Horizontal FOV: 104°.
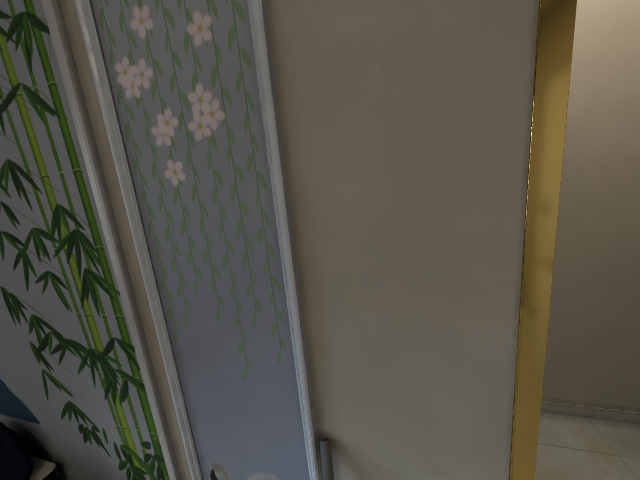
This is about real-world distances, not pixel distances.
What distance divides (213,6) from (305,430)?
0.862 m

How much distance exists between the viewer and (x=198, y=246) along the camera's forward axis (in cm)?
55.2

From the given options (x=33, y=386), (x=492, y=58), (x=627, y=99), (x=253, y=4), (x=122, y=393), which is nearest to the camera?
(x=492, y=58)

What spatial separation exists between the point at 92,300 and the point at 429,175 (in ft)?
2.915

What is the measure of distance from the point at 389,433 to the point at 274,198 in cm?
54.0

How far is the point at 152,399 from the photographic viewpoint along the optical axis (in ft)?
2.253

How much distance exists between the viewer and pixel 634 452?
116.4 centimetres

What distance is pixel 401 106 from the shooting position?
39.3 centimetres

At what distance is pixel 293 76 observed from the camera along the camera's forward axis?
427 millimetres

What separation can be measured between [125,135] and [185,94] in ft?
0.587

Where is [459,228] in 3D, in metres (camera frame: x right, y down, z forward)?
(0.227, -0.019, 0.409)

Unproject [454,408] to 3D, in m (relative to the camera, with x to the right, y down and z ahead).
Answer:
(0.256, 0.320, 0.477)

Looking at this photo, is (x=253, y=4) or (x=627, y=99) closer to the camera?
(x=253, y=4)

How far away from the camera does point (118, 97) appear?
0.525m

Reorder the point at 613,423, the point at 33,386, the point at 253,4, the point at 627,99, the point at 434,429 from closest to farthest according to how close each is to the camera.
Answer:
1. the point at 253,4
2. the point at 434,429
3. the point at 33,386
4. the point at 627,99
5. the point at 613,423

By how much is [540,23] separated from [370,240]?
0.367 meters

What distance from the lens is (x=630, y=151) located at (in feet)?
3.537

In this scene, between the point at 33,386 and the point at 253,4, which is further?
the point at 33,386

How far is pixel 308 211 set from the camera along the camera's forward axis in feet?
1.544

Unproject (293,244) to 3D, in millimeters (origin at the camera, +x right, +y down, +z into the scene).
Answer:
(-52, 9, 490)

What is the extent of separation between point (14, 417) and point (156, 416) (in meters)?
0.771

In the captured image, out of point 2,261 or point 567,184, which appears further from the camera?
point 567,184

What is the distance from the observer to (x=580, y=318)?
4.136ft
